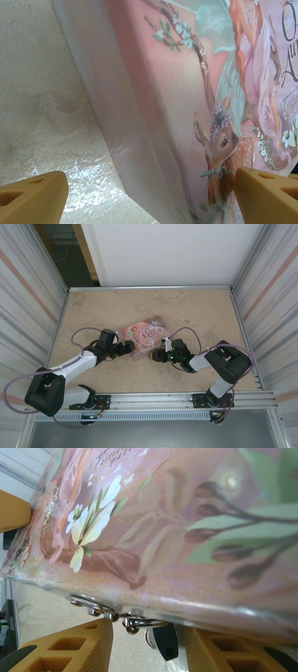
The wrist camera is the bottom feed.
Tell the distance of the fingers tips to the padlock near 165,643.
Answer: 1.3 centimeters
